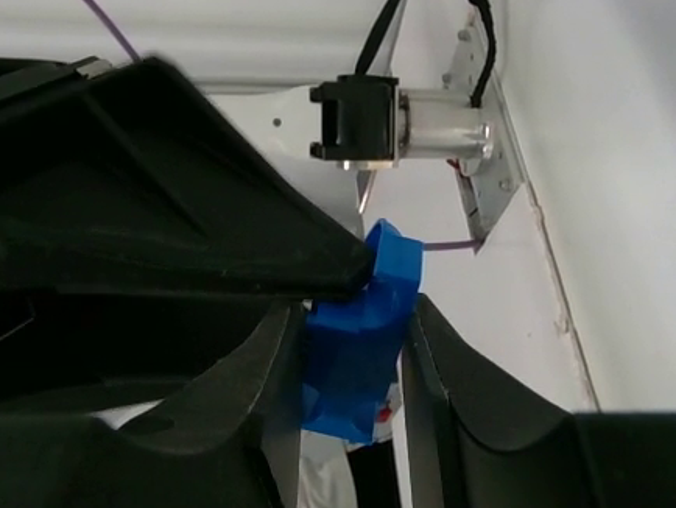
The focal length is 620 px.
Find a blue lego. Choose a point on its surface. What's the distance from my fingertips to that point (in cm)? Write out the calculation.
Where the fingertips would meet: pixel (354, 302), depth ≈ 14.9 cm
Blue lego: pixel (357, 337), depth ≈ 13.2 cm
Ahead = object depth − fingertip depth = 13.2 − 14.9 = -1.7 cm
Right of the fingertips ≈ 0.1 cm
Down from the fingertips ≈ 0.5 cm
Straight-line distance = √(ahead² + right² + down²) = √((-1.7)² + 0.1² + 0.5²) = 1.8 cm
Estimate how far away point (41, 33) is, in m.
0.875
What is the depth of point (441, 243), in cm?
70.4
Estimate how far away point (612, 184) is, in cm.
38.4
